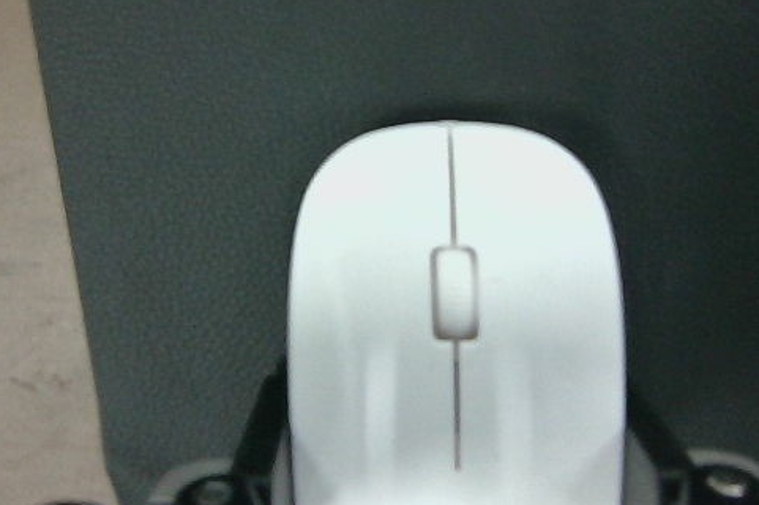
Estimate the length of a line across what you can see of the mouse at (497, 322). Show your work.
True span ≈ 5.7 cm
Opposite edges: (289, 322), (622, 322)
Span in the image = 622 − 289 = 333 px
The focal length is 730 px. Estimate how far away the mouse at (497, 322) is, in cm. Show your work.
Depth = focal length × true span ÷ span in the image = 730 × 5.7 ÷ 333 = 12.5 cm
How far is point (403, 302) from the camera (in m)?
0.124
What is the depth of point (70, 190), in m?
0.145
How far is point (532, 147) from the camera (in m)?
0.128
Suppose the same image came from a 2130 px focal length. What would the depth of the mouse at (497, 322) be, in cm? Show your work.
Depth = focal length × true span ÷ span in the image = 2130 × 5.7 ÷ 333 = 36.5 cm
